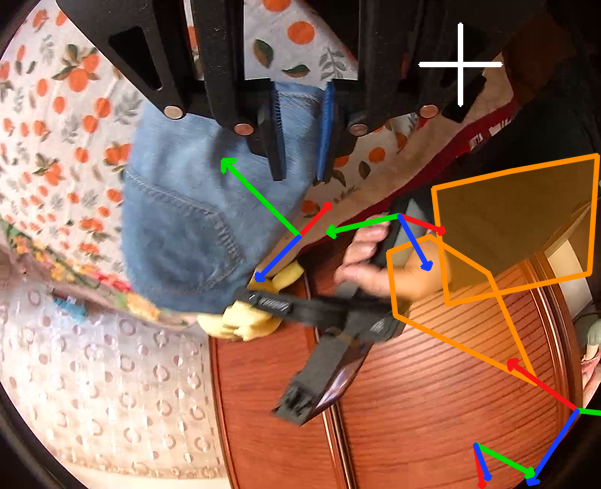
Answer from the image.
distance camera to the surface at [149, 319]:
102.5 cm
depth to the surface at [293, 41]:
14.1 cm
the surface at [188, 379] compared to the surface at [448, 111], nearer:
the surface at [448, 111]
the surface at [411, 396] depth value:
45.4 cm
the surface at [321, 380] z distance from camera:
15.9 cm
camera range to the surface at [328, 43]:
14.5 cm
